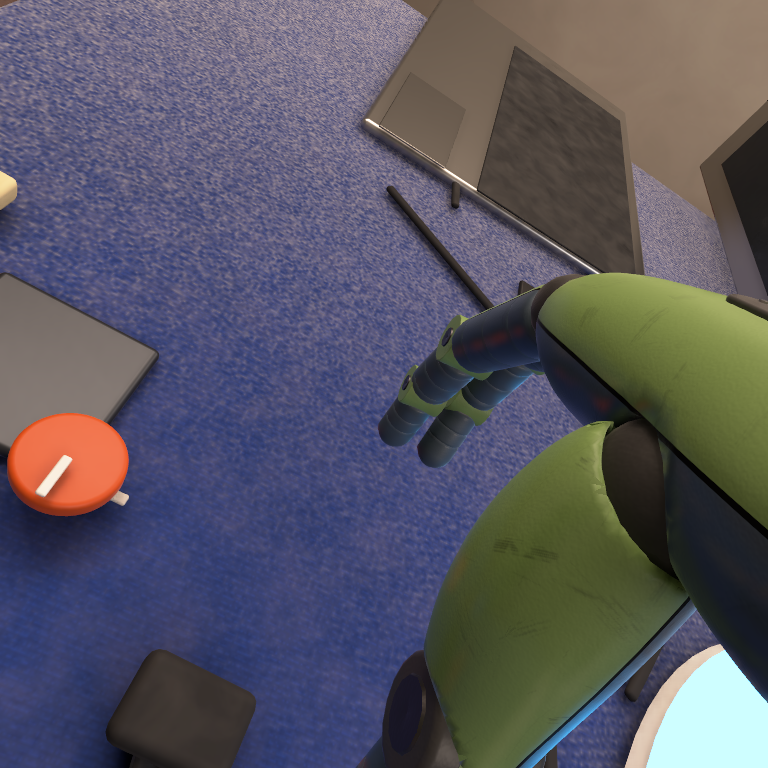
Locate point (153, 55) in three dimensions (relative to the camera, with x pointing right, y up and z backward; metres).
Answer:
(-0.274, 0.390, -0.707)

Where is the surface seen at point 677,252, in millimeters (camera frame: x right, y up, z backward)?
(568, 254, -1151)

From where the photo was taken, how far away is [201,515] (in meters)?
0.428

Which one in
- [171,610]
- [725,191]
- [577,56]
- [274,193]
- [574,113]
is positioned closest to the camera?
[171,610]

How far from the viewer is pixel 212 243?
0.582 meters

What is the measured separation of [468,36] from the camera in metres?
1.219

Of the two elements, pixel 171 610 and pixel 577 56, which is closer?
pixel 171 610

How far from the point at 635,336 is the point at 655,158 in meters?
3.264

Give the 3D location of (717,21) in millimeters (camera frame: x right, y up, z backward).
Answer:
(1377, 1497, -2457)

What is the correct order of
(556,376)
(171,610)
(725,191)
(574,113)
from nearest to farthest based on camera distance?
1. (556,376)
2. (171,610)
3. (574,113)
4. (725,191)

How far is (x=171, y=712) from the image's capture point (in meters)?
0.320

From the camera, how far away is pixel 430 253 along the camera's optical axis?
2.463 feet

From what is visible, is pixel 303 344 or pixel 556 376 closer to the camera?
pixel 556 376

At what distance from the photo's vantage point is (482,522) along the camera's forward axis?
9.0 cm

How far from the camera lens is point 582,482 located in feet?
0.256

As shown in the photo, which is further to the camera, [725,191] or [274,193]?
[725,191]

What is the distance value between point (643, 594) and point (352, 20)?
3.834 feet

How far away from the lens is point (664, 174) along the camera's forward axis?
2.930m

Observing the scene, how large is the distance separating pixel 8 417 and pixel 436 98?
2.697 feet

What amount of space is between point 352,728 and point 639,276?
1.271 feet

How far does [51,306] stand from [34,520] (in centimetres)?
16.6

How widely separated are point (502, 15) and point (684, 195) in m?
1.246

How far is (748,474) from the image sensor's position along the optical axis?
0.198 ft
